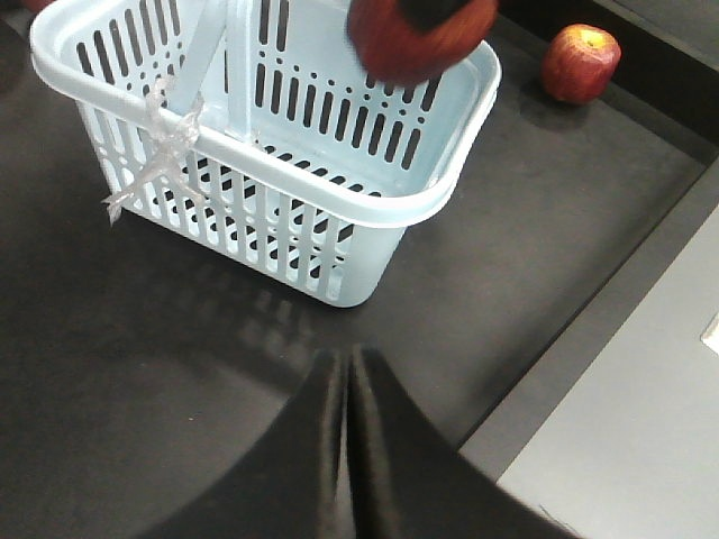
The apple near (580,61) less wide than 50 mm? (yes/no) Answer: no
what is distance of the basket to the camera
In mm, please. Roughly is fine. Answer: The range from the camera to the basket is 509 mm.
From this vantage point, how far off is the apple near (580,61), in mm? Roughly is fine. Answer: As far as I can tell, the apple near (580,61) is 575 mm from the camera.
